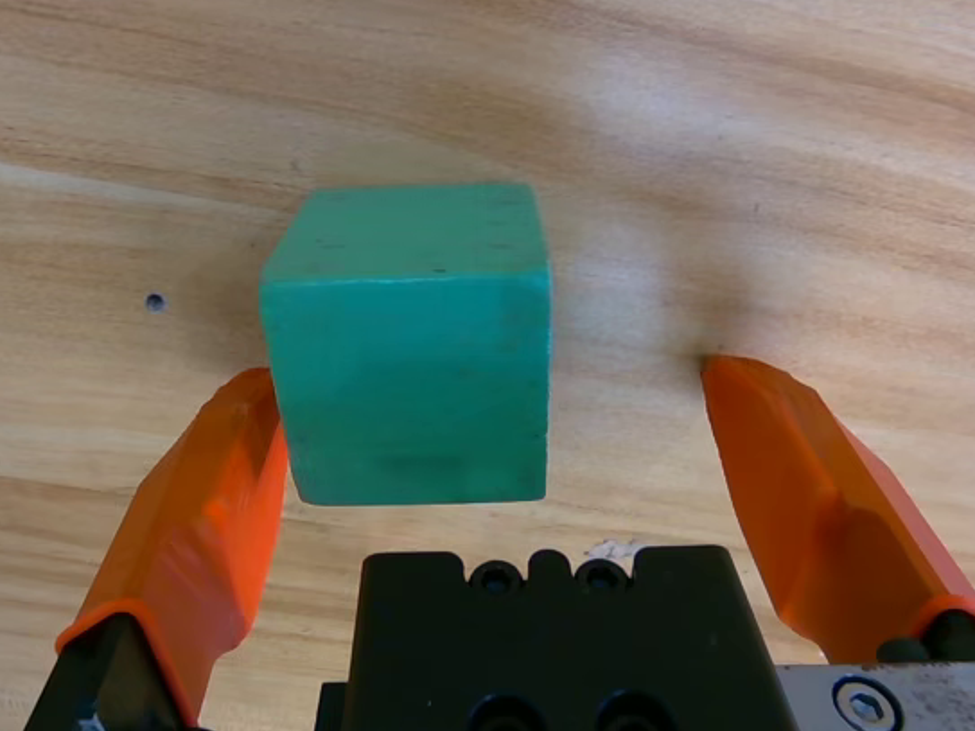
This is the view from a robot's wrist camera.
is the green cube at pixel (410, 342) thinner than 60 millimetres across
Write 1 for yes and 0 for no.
1
